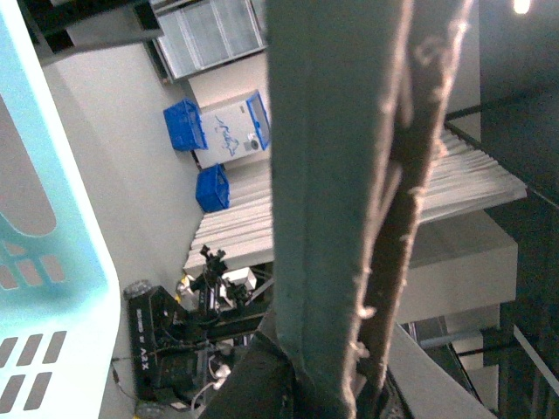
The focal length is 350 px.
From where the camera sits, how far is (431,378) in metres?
0.067

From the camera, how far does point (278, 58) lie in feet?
0.149

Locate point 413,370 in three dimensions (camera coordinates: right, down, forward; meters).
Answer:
(0.026, 0.031, 0.068)

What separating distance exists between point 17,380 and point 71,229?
0.104m

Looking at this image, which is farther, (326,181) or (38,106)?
(38,106)

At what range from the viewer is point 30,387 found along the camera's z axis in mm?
223

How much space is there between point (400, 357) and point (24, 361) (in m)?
0.267

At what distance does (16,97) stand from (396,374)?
232 mm

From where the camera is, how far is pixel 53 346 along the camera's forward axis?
0.241m

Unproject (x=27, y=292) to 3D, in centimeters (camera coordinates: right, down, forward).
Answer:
(-18.7, 5.8, 25.7)

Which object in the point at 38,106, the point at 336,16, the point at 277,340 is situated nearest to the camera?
the point at 336,16

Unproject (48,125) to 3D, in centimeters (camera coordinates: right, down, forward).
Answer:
(-13.6, -5.3, 20.3)

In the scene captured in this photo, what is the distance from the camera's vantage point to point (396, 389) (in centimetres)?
6.5

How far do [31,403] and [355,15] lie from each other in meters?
0.278

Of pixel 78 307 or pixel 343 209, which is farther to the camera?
pixel 78 307

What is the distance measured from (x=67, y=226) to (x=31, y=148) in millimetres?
55

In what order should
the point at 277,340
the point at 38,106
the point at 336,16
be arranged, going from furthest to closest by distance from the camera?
1. the point at 38,106
2. the point at 277,340
3. the point at 336,16

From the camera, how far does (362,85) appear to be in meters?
0.043

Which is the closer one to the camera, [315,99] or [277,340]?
[315,99]

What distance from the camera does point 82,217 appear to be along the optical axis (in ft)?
0.753

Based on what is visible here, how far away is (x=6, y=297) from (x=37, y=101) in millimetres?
155

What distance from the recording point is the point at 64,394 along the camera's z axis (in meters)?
0.217

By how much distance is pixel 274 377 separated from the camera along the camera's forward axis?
0.226 feet
